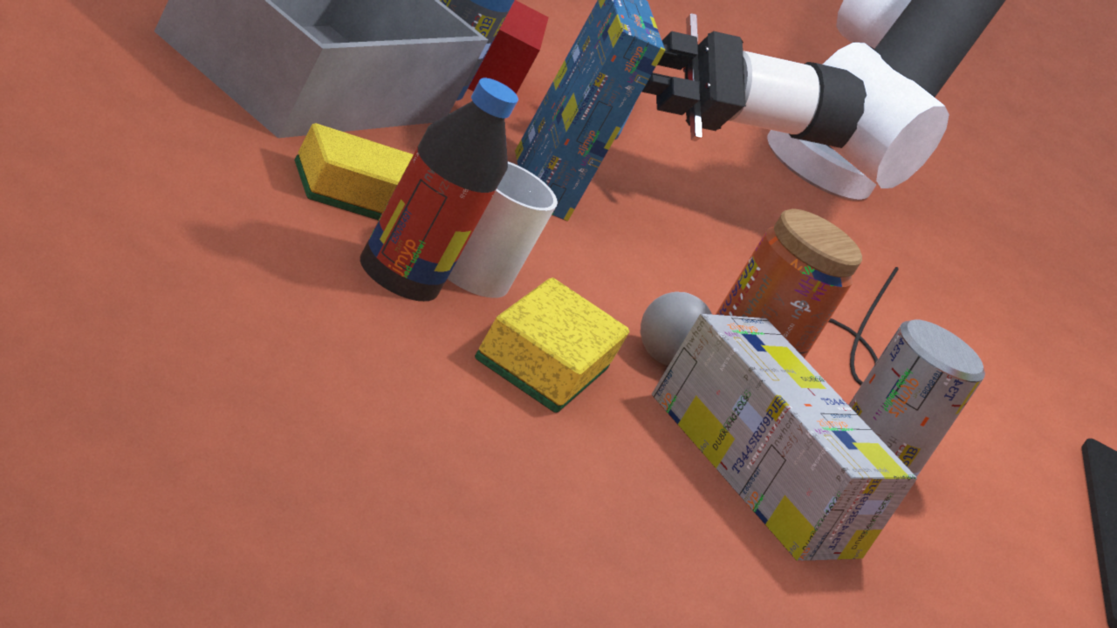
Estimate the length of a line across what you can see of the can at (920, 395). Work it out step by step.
Actual size ≈ 7.2 cm
Edge pixels: (875, 364), (955, 419)
Size in pixels = √((955 - 875)² + (419 - 364)²) = 97 px
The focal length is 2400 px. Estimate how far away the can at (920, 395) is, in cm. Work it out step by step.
Depth = focal length · actual size / size in pixels = 2400 · 7.2 / 97 = 178.1 cm
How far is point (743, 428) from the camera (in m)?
1.696
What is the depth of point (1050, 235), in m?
2.537
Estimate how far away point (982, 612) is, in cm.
172.6
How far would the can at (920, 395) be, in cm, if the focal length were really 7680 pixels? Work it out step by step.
Depth = focal length · actual size / size in pixels = 7680 · 7.2 / 97 = 570.1 cm
